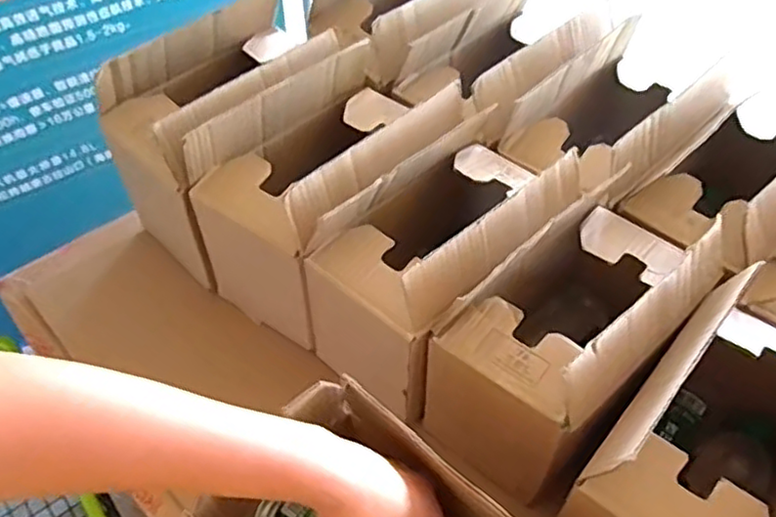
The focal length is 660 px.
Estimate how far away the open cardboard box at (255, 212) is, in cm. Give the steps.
Edge pixels: (362, 40), (294, 341)
Physical size ≈ 31.8 cm
Size in the image = √((362 - 294)² + (341 - 40)²) = 309 px
Distance from the camera = focal length × physical size / size in the image = 660 × 31.8 / 309 = 67.9 cm
